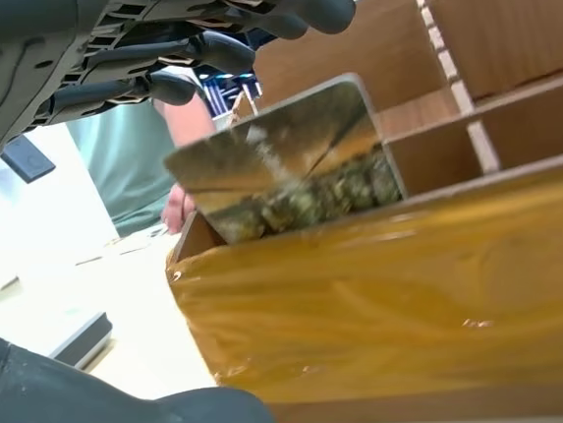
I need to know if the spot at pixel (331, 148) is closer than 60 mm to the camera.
no
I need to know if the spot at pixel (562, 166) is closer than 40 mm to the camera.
no
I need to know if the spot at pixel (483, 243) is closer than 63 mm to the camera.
no
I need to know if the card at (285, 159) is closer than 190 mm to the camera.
yes
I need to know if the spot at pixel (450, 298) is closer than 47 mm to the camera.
no
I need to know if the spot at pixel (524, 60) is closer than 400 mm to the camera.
yes
